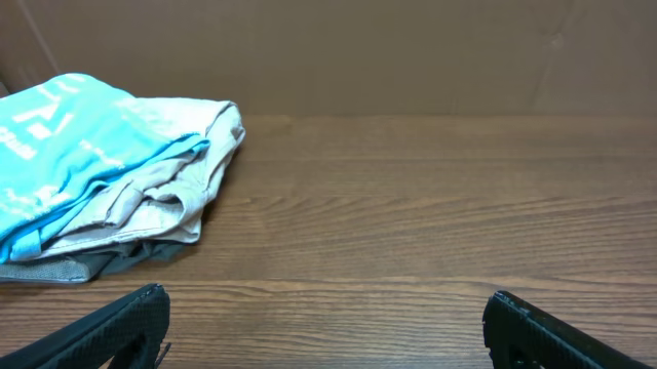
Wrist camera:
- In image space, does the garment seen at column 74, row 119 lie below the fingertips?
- no
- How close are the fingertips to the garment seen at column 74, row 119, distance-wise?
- 37.2 cm
